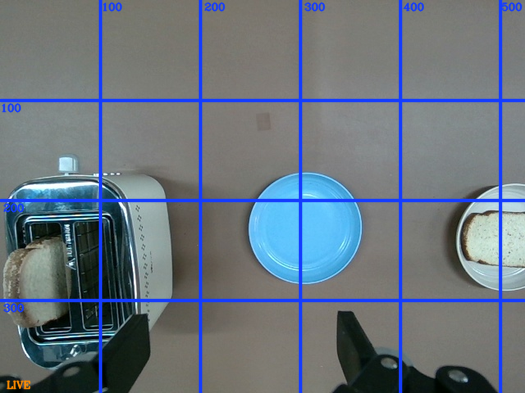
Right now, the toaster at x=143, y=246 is 30.3 cm from the gripper tips.
